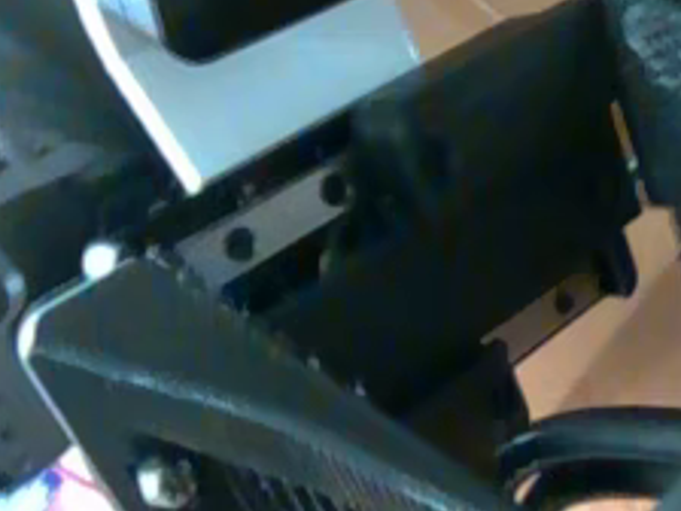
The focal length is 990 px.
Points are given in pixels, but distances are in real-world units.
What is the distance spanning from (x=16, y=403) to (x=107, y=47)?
121mm

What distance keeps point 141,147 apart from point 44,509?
2.284m

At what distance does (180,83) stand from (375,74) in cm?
3.8

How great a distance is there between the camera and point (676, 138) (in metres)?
0.181

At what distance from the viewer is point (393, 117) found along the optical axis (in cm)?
16.7

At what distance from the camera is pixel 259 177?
17.5 centimetres

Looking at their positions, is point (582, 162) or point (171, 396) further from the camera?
point (582, 162)

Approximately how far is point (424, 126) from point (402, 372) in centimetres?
4.4

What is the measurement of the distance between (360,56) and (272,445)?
98mm

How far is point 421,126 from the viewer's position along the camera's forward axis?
0.168 meters

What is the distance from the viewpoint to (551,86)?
0.182 m

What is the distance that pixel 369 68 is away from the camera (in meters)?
0.189

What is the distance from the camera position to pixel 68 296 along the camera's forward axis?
0.132m

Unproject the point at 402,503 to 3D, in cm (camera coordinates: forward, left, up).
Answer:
(10.0, -0.7, -2.5)

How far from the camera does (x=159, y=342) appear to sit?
12.2 cm

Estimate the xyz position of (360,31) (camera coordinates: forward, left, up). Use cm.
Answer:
(18.9, -0.4, 4.1)

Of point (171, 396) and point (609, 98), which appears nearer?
point (171, 396)

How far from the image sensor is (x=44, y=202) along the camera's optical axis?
232 millimetres

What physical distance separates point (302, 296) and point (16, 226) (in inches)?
3.71

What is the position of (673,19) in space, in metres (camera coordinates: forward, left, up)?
(0.169, -0.058, 0.041)
